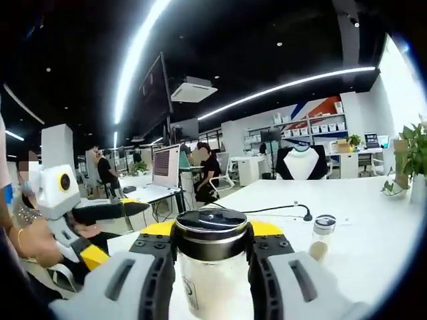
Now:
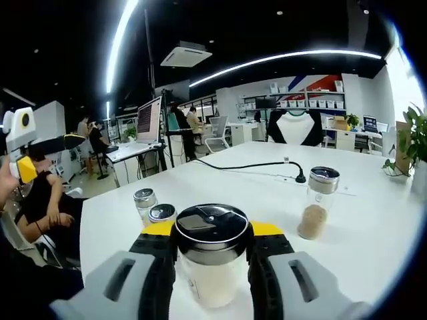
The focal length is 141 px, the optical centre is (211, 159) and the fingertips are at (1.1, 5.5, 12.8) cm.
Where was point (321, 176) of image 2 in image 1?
[322, 225]
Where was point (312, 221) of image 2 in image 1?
[316, 255]
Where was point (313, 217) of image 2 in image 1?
[317, 252]
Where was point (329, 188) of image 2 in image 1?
[328, 231]
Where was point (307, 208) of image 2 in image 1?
[312, 245]
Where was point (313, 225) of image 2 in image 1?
[317, 257]
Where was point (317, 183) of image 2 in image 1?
[319, 230]
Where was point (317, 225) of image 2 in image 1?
[321, 257]
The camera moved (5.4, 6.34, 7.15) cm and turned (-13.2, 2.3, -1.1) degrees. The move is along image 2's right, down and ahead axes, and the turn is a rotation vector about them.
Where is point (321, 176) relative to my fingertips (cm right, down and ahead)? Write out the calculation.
Same point in image 1: (322, 225)
Lens distortion: too large to triangulate
Depth by eye ~ 15.7 cm
Right of the camera ~ 15.9 cm
Down from the camera ~ 2.5 cm
Offset = (right, down, depth) - fingertips = (15.9, 2.5, 15.7) - (1.1, 5.5, 12.8) = (14.8, -3.0, 2.9) cm
Is that point where the fingertips would close? no
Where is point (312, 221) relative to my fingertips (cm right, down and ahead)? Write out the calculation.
Same point in image 1: (316, 255)
Lens distortion: too large to triangulate
Depth by eye ~ 17.1 cm
Right of the camera ~ 16.7 cm
Down from the camera ~ 10.4 cm
Offset = (right, down, depth) - fingertips = (16.7, 10.4, 17.1) - (1.1, 5.5, 12.8) = (15.6, 4.9, 4.3) cm
Is that point where the fingertips would close? no
